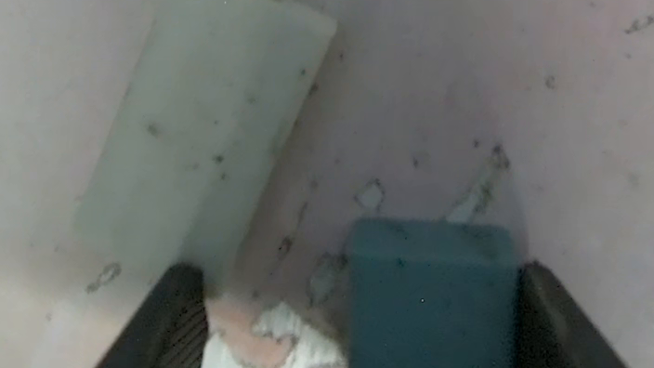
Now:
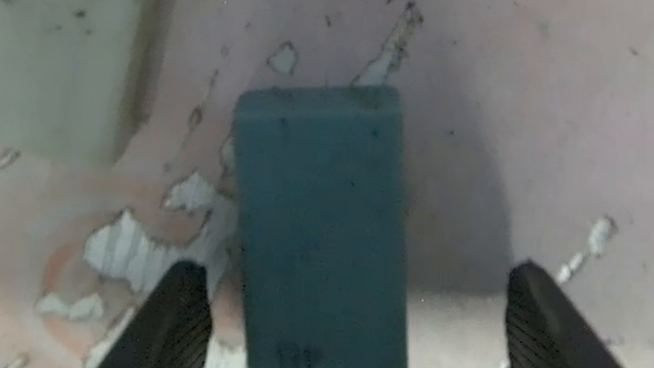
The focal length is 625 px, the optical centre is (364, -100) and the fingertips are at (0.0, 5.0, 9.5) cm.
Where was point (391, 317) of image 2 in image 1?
out of view
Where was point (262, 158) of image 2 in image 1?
[375, 298]
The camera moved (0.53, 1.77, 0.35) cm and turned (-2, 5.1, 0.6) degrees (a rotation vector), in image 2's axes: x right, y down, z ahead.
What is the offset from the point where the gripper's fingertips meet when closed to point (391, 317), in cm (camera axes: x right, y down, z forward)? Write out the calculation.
In image 1: out of view, so can't triangulate
Depth by eye ≈ 9.3 cm
Right of the camera ≈ 0.4 cm
Down from the camera ≈ 5.8 cm
Offset = (right, down, depth) - fingertips = (0.4, 5.8, 9.3) - (0.0, 5.0, 9.5) = (0.4, 0.8, -0.2) cm
Between the fingers? yes
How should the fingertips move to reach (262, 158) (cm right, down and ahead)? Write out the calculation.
In image 1: (375, 298)
Lens distortion: small
Without the rotation = (375, 298) rotated by (2, -5.1, -0.6) degrees = (324, 269)
Shift in y = 269 - 158 = 111 px
Pixels from centre = 269 - (-100) = 369 px
Depth = (focal length × move down - pixels from centre × move ahead) / shift = (625 × 1.77 - 369 × 0.35) / 111 = (1106.25 - 129.15) / 111 = 977.1 / 111 = 8.8 cm
Right of the camera ≈ -1.4 cm
Down from the camera ≈ 3.4 cm
Offset = (right, down, depth) - fingertips = (-1.4, 3.4, 8.8) - (0.0, 5.0, 9.5) = (-1.4, -1.6, -0.7) cm
Between the fingers? maybe
